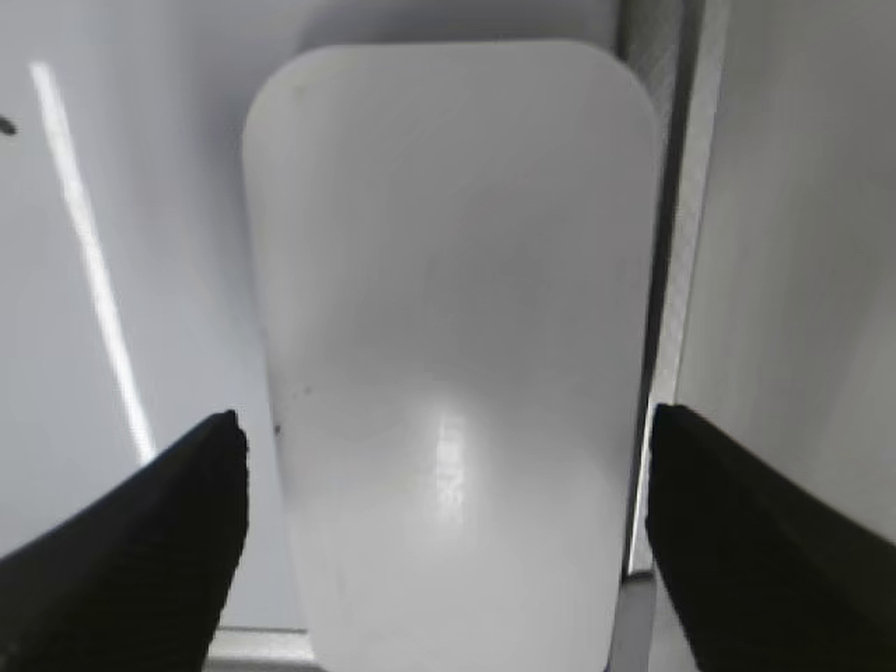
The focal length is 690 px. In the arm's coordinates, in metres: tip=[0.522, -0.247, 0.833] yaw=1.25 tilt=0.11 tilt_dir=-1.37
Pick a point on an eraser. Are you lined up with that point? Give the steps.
Eraser: at (448, 364)
Where the gripper would land: (444, 454)
Error right in the picture ≈ 0.001 m
Error up in the picture ≈ 0.020 m
Picture right, in the arm's axes = (cos(yaw), sin(yaw)) = (cos(1.25), sin(1.25)) = (0.315, 0.949)
Picture up, in the arm's axes = (-sin(yaw), cos(yaw)) = (-0.949, 0.315)
Move = error right × picture right + error up × picture up = 0.001 × (0.315, 0.949) + 0.020 × (-0.949, 0.315) = (-0.019, 0.007) m
New position = tip + move = (0.522, -0.247) + (-0.019, 0.007) = (0.503, -0.240) m
Distance to move = √((-0.019)² + 0.007²) = 0.02025 m
Lined up (within 0.02 m)? 0.02025 ≥ 0.02, so no
